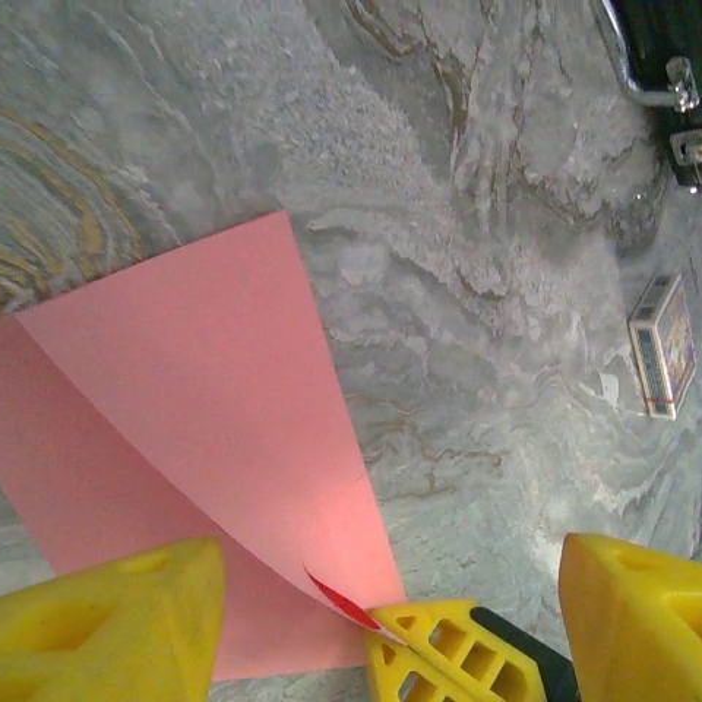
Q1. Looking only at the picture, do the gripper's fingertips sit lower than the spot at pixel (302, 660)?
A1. no

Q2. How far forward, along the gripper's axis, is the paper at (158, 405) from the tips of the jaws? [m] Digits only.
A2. 0.062

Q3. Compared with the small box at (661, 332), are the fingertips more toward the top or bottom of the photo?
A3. bottom

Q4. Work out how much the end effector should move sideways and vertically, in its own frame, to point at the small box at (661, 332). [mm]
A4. 183 to the right / 82 down

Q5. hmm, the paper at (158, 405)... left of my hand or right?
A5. left

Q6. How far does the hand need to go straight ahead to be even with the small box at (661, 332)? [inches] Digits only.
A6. 11.2

